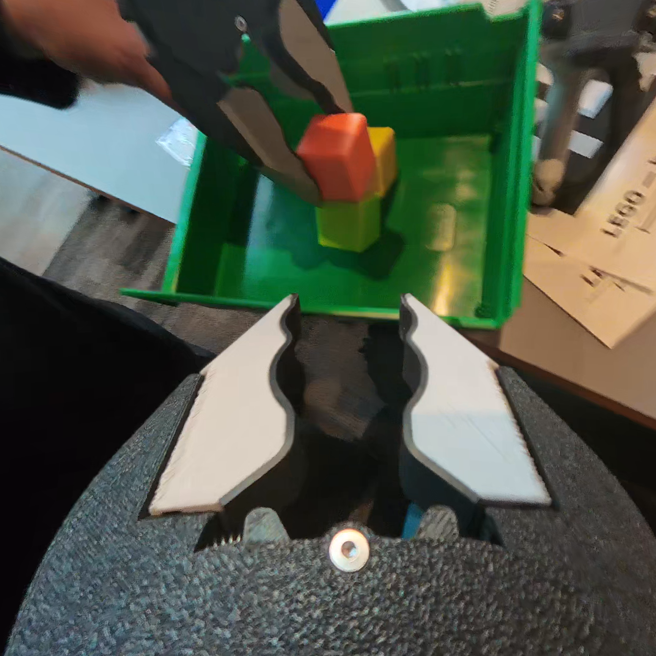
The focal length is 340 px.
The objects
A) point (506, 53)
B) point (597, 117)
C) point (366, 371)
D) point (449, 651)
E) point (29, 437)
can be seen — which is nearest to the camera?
point (449, 651)

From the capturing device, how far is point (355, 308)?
207mm

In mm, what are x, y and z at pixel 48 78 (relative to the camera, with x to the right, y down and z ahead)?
(-171, -154, 226)

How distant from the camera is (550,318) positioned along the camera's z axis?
0.262m

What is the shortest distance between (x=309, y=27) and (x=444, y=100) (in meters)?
0.134

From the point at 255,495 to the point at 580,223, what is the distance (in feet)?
1.076

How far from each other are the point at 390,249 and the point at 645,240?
20.1 cm

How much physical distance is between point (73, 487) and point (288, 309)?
0.504ft

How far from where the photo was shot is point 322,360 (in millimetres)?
1107

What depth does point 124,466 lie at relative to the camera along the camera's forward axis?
7.1cm

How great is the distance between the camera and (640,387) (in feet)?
0.763

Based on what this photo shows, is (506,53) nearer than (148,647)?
No

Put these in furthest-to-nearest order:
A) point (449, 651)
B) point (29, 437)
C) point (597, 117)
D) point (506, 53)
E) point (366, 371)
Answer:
point (366, 371) > point (597, 117) > point (506, 53) > point (29, 437) > point (449, 651)

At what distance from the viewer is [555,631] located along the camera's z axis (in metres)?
0.041

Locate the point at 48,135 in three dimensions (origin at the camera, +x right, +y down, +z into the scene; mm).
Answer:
(-483, -334, 636)

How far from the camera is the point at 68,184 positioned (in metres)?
1.642

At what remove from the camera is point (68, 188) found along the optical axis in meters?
1.636

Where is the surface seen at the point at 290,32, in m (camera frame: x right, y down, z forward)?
(-0.020, -0.169, 0.199)

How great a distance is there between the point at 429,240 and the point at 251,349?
0.245 metres

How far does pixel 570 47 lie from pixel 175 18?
21.2 centimetres

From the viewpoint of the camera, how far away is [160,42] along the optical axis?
166 millimetres

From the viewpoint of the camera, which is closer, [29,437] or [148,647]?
[148,647]

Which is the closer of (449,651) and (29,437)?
(449,651)
